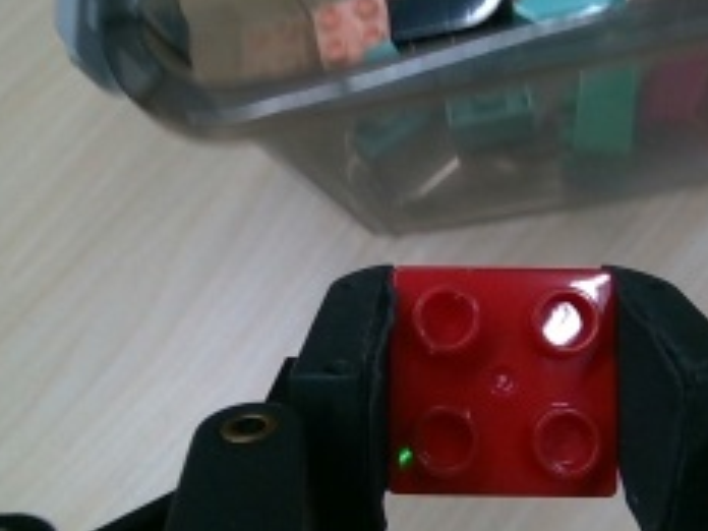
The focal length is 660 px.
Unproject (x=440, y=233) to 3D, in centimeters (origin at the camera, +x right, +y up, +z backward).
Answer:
(3.6, 1.3, -26.6)

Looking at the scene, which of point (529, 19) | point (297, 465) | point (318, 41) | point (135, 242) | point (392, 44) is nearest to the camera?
point (297, 465)

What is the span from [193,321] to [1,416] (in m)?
0.093

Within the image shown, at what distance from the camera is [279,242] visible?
28.6 cm

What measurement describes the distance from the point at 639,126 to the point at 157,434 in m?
0.213

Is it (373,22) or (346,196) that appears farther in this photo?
(373,22)

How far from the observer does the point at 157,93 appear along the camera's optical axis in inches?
6.18

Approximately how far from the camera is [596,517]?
215 millimetres

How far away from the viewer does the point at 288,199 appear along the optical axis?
0.956ft

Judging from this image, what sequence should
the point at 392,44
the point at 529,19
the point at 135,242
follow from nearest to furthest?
1. the point at 529,19
2. the point at 392,44
3. the point at 135,242

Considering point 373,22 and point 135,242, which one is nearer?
point 373,22

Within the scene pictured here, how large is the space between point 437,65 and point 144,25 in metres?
0.075

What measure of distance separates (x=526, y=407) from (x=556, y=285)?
0.060 ft

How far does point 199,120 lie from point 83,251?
185 millimetres

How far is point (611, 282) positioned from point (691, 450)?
0.099ft

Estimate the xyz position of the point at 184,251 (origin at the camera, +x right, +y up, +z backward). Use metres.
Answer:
(-0.071, 0.006, -0.298)

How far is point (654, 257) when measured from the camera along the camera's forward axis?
0.237 m

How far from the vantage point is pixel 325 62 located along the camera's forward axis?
0.282 meters

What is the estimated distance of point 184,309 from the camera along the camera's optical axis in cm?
28.9

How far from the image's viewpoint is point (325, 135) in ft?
0.577

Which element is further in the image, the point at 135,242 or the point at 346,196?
the point at 135,242

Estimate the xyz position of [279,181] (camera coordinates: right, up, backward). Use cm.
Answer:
(-3.1, 3.6, -29.5)

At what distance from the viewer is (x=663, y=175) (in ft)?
0.739
